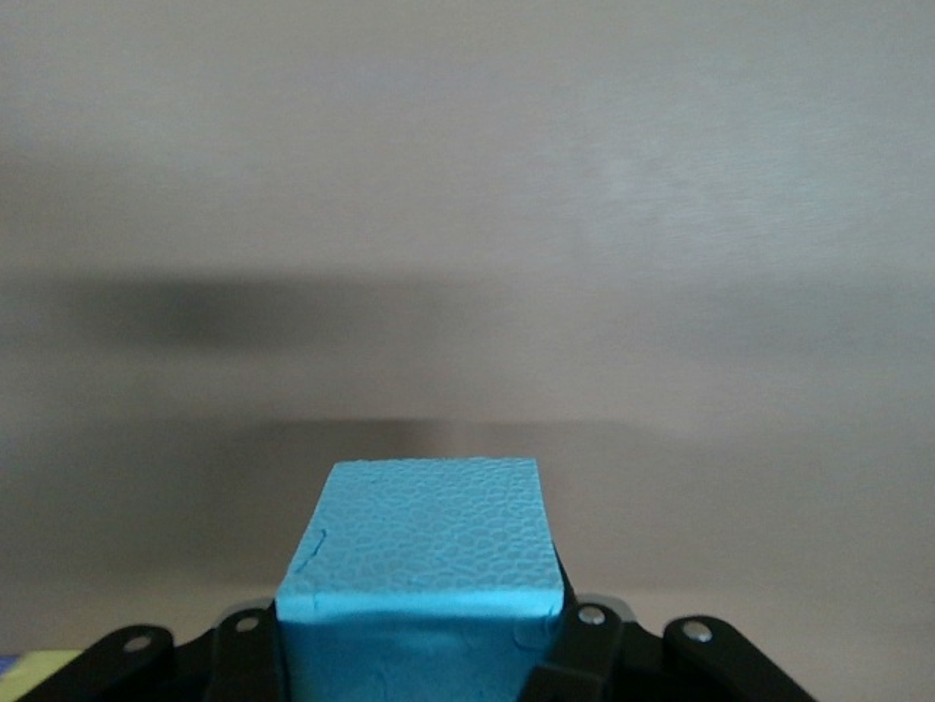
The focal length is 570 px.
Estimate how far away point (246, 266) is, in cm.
22.5
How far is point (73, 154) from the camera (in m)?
0.218
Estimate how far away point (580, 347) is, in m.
0.228
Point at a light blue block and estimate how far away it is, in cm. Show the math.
Pixel: (420, 591)
Opposite edges: (285, 579), (561, 579)
Span in pixels = 561 - 285 = 276 px
Actual span ≈ 5.6 cm
Distance from the camera = focal length · actual span / span in pixels = 570 · 5.6 / 276 = 11.6 cm
